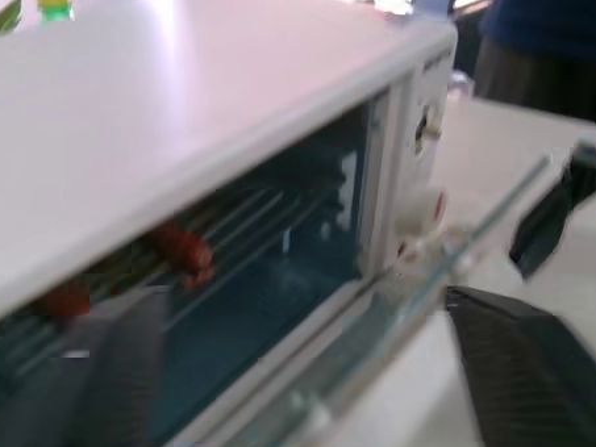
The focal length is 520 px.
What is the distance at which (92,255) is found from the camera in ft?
0.526

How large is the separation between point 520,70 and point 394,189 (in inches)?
27.69

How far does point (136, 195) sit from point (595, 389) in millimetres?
137

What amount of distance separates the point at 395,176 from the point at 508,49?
71.1 cm

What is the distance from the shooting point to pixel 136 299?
0.090 metres

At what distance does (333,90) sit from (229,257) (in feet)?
0.417

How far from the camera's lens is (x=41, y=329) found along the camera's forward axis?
0.269m

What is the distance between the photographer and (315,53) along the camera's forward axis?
0.833 ft

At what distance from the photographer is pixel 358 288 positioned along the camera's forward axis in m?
0.366

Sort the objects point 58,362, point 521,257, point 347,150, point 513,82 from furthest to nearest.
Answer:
1. point 513,82
2. point 347,150
3. point 521,257
4. point 58,362

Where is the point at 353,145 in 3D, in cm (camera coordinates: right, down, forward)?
(3.2, -4.6, 31.5)

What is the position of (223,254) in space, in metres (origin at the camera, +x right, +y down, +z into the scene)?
(-0.046, 0.019, 0.319)

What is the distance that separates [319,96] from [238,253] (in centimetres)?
13.3

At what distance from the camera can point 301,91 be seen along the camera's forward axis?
222 mm

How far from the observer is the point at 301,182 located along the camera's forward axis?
34.9 cm

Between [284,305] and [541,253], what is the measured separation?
16.7 centimetres

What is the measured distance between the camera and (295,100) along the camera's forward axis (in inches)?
8.53

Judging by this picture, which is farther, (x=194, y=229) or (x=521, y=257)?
(x=194, y=229)

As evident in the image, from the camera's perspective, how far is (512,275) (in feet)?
0.755

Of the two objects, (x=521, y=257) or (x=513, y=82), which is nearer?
(x=521, y=257)

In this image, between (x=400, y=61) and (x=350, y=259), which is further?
(x=350, y=259)

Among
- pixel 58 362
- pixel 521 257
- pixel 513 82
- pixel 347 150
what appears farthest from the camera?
pixel 513 82

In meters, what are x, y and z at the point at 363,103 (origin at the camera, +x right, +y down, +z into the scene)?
(0.036, -0.067, 0.297)
